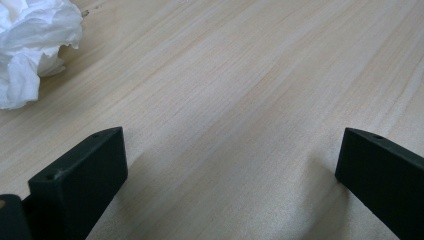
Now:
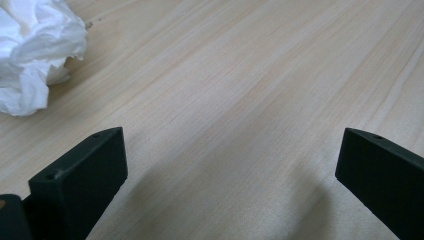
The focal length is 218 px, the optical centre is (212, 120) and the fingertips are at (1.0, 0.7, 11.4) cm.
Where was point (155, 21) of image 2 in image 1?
[156, 9]
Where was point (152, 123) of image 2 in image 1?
[154, 117]
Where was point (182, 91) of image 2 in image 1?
[186, 82]
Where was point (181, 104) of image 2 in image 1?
[185, 96]
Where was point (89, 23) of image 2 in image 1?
[85, 11]
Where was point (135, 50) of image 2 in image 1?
[135, 39]
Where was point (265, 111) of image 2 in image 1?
[275, 104]
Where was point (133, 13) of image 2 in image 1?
[132, 0]
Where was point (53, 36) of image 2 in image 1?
[44, 21]
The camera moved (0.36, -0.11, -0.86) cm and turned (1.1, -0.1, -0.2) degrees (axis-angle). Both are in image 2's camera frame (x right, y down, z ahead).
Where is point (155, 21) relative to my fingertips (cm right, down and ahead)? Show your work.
Same point in image 1: (156, 9)
Lens distortion: small
Without the rotation = (156, 9) rotated by (-1.1, 0.1, 0.2) degrees = (157, 14)
Disparity in y = 14 - 21 = -7 px, too small to triangulate
Depth ≈ 15.9 cm
Right of the camera = (x - centre x) · depth / focal length = (155 - 212) · 15.9 / 218 = -4.2 cm
Down from the camera = (y - centre y) · depth / focal length = (21 - 120) · 15.9 / 218 = -7.2 cm
From the fingertips = (right, down, depth) - fingertips = (-4.2, -7.2, 15.9) - (1.0, 0.7, 11.4) = (-5.2, -7.9, 4.5) cm
If I closed now, would that point be between the fingertips? no
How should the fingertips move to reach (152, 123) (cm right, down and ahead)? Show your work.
Same point in image 1: (154, 117)
Lens distortion: small
Without the rotation = (154, 117) rotated by (-1.1, 0.1, 0.2) degrees = (154, 121)
Disparity in x = 154 - 152 = 2 px, too small to triangulate
Depth ≈ 12.2 cm
Right of the camera = (x - centre x) · depth / focal length = (152 - 212) · 12.2 / 218 = -3.4 cm
Down from the camera = (y - centre y) · depth / focal length = (123 - 120) · 12.2 / 218 = 0.2 cm
From the fingertips = (right, down, depth) - fingertips = (-3.4, 0.2, 12.2) - (1.0, 0.7, 11.4) = (-4.4, -0.5, 0.8) cm
If I closed now, would that point be between the fingertips? maybe
